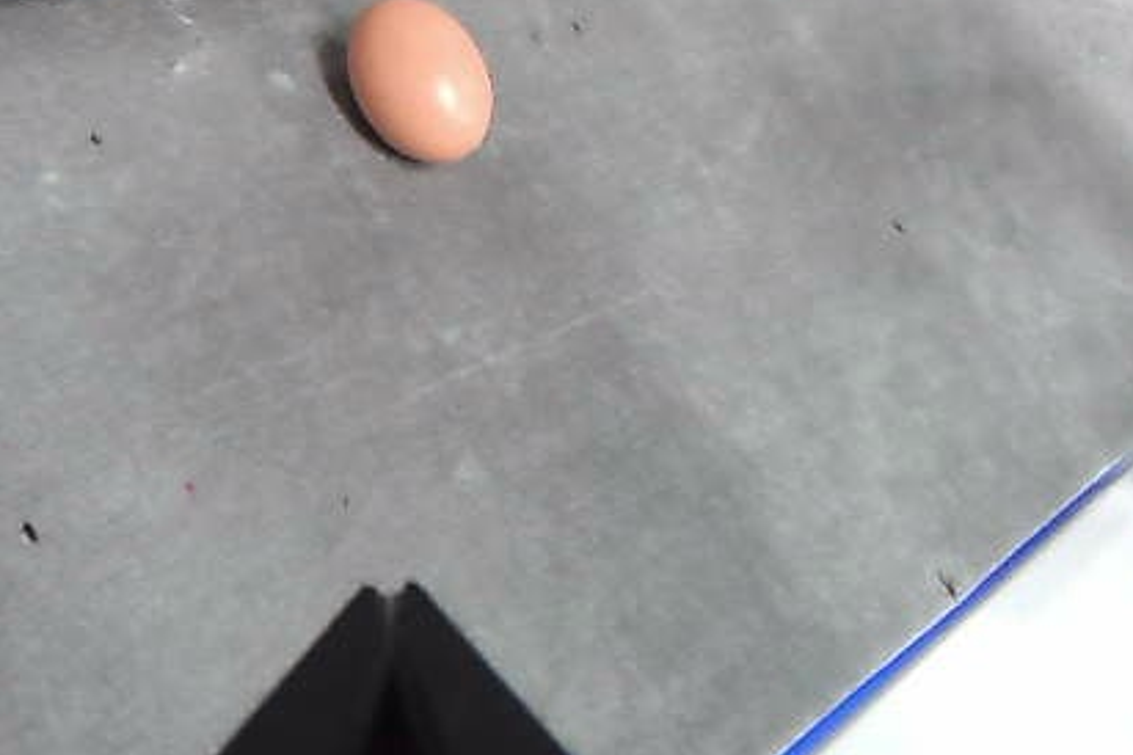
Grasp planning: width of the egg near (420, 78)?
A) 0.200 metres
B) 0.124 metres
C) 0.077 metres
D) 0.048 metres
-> D)
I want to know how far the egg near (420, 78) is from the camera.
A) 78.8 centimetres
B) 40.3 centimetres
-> B)
